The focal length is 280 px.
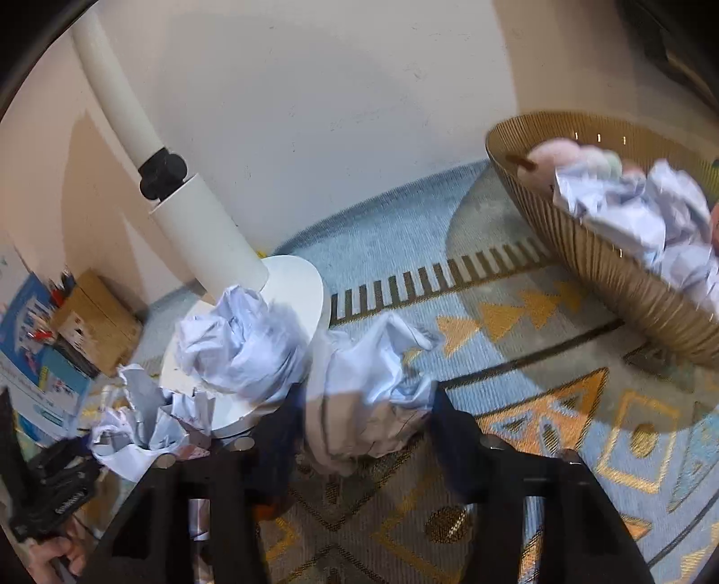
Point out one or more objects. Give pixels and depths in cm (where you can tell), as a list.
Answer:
- woven basket (598,270)
- crumpled paper ball (364,387): 11.6 cm

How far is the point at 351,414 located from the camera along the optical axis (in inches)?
4.35

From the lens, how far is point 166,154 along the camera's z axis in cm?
13.7

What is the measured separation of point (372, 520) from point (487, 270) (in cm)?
17.2

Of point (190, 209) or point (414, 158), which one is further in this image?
point (414, 158)

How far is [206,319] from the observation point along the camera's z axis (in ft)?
0.51

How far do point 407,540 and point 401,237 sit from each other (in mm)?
223

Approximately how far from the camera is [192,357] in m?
0.14

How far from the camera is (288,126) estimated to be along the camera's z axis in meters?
0.20

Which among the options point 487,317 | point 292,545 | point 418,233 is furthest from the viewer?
point 418,233

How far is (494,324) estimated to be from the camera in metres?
0.15

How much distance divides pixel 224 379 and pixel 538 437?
0.17 m

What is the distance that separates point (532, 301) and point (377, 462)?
0.13m

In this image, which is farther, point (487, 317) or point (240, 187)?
point (240, 187)

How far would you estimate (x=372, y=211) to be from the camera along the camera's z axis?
0.27 metres

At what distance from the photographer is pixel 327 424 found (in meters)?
0.11

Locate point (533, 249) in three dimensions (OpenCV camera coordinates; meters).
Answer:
(0.131, -0.050, 0.178)

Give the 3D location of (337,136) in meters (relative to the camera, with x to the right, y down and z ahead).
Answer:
(-0.022, -0.164, 0.214)
